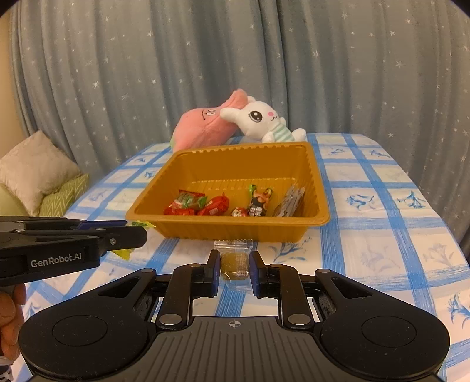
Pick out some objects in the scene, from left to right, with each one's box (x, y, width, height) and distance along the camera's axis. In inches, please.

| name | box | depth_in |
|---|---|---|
| green cushion | [39, 189, 36, 28] | 28.1 |
| green cushion | [59, 174, 30, 28] | 33.3 |
| orange plastic bin | [126, 142, 204, 100] | 16.6 |
| red candy packet | [163, 207, 32, 9] | 13.6 |
| pink plush toy | [170, 89, 78, 63] | 19.5 |
| red candy packet | [198, 193, 31, 23] | 12.9 |
| white bunny plush toy | [220, 96, 87, 47] | 17.3 |
| red candy packet | [231, 207, 17, 10] | 11.9 |
| black snack packet | [247, 184, 26, 33] | 12.6 |

